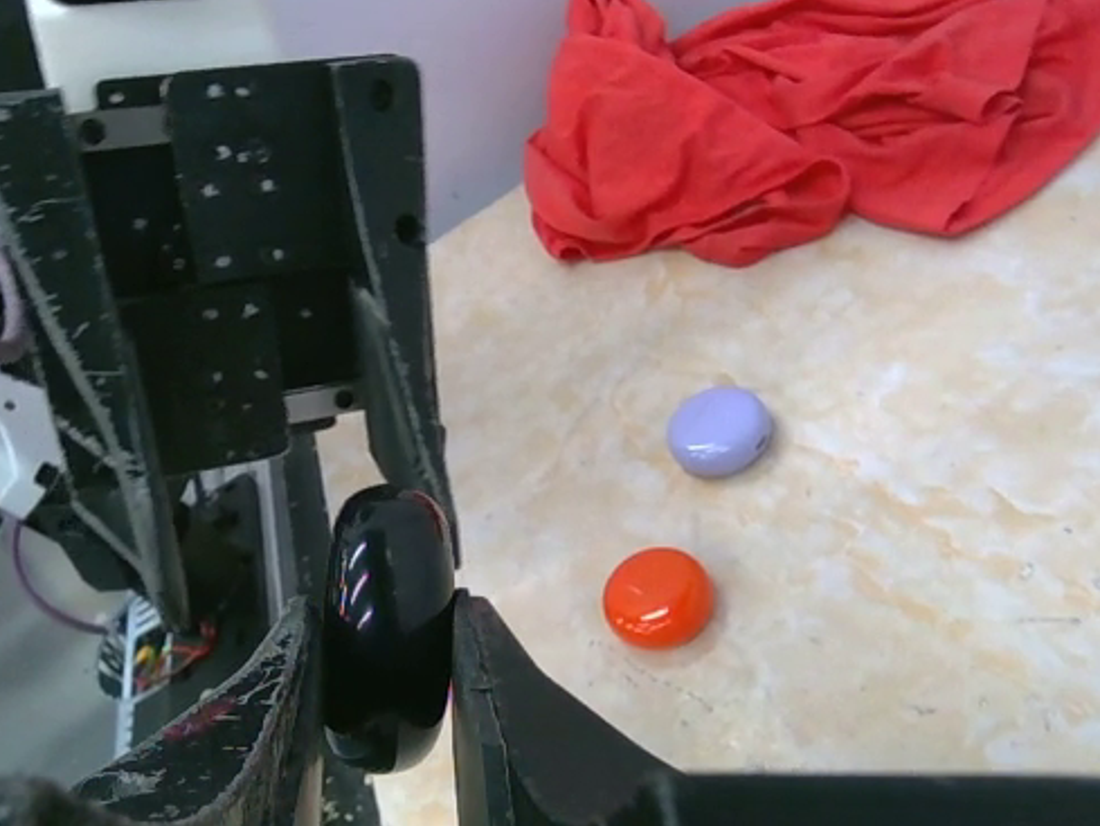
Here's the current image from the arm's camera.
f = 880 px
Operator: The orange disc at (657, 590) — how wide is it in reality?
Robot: 48 mm
